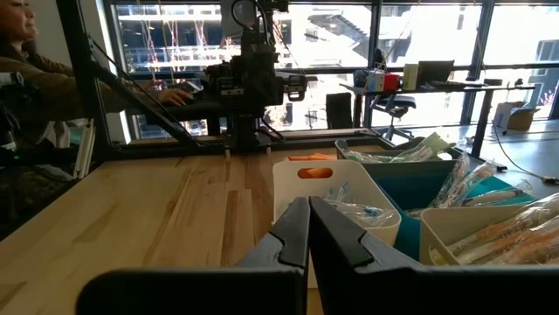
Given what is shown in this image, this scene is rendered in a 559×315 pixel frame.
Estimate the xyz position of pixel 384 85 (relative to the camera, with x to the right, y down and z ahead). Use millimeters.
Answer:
(867, -624, 2454)

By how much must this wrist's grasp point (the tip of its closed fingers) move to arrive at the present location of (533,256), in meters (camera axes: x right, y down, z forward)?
(0.220, 0.074, 0.151)

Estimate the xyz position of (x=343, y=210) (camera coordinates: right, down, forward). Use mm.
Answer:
(68, 62, 329)

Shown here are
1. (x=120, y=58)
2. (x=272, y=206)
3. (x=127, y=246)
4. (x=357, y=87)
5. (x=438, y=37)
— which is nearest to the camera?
(x=127, y=246)

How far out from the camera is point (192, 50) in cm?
340.0

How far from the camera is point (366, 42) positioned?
3557 millimetres

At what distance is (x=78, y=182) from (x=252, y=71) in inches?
16.60

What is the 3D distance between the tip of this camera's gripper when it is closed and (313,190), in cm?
35.8

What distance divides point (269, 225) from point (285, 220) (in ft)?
1.135

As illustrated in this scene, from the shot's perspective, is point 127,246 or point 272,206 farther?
point 272,206

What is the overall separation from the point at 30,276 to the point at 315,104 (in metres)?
3.523

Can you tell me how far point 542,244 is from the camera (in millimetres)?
265

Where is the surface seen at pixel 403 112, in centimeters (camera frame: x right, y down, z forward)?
(146.3, -54.9, 347.1)

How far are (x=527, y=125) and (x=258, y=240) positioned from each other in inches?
191.57

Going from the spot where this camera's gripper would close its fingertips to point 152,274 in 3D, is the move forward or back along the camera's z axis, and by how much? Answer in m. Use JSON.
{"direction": "back", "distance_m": 0.075}

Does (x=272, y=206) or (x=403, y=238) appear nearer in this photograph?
(x=403, y=238)

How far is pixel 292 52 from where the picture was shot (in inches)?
138.11

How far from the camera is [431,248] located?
0.884 feet

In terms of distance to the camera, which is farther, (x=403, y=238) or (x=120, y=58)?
(x=120, y=58)

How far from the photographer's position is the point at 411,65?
94.71 inches

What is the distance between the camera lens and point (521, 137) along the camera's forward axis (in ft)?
11.914

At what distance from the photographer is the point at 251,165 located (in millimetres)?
643

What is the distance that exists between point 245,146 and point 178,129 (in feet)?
0.569

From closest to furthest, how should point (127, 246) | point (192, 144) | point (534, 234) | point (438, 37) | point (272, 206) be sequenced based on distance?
point (534, 234), point (127, 246), point (272, 206), point (192, 144), point (438, 37)

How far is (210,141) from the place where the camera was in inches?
30.34

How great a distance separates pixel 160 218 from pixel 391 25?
3.864 metres

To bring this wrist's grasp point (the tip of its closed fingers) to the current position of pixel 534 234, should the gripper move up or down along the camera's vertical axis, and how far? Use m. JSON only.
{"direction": "down", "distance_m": 0.056}
